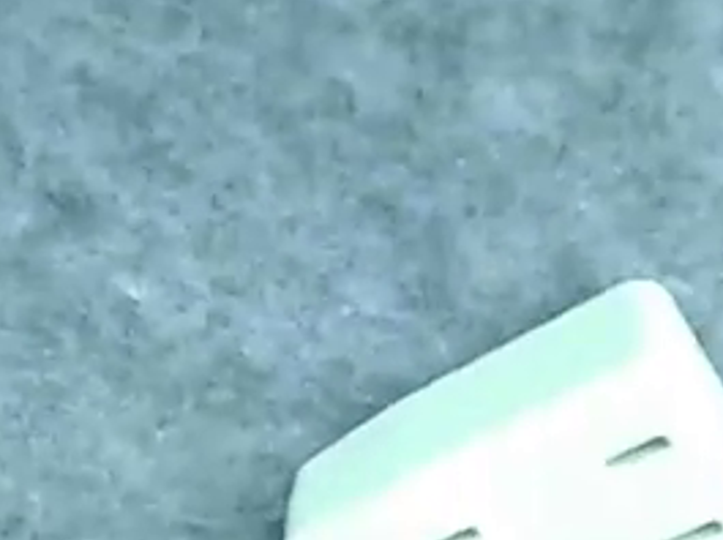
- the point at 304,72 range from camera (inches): 5
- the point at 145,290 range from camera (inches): 5
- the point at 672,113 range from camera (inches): 5
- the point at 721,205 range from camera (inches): 5
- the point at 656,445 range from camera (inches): 5
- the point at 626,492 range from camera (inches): 5
